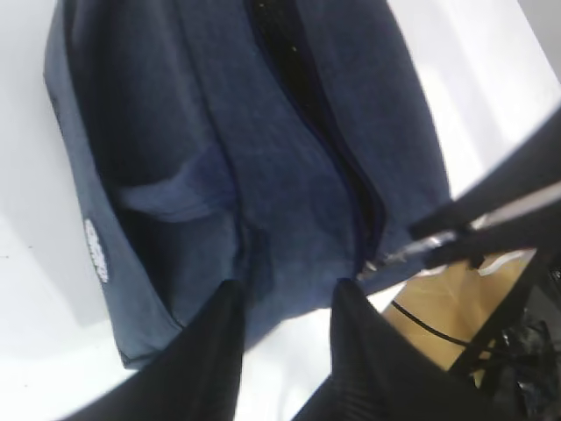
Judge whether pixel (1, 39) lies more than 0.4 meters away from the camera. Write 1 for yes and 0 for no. 0
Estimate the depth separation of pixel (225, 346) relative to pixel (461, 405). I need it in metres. 0.024 meters, approximately.
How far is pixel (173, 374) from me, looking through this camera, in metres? 0.074 meters or so.
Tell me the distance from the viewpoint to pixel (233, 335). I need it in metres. Approximately 0.097 meters.
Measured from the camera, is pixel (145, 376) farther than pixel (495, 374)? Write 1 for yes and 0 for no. 0
